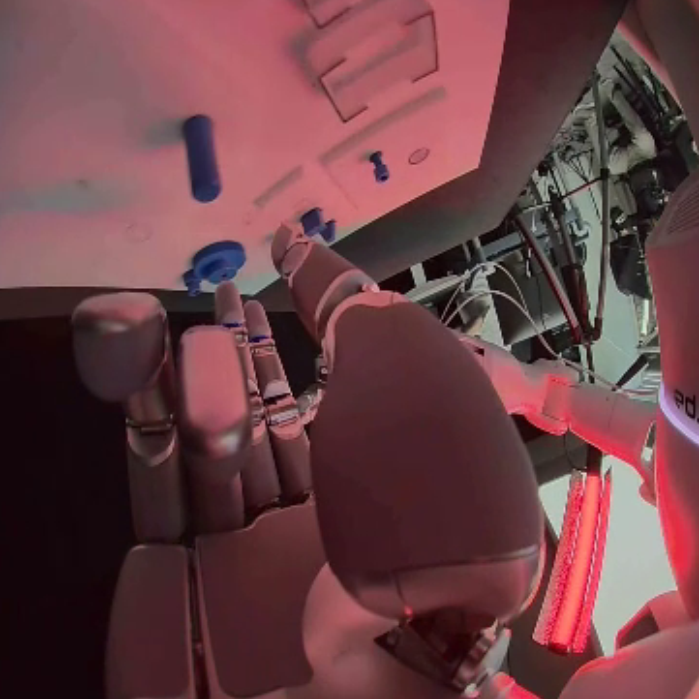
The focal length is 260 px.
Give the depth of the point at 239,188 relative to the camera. 184 mm
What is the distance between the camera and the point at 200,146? 101 mm
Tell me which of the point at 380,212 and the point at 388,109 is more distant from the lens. the point at 380,212
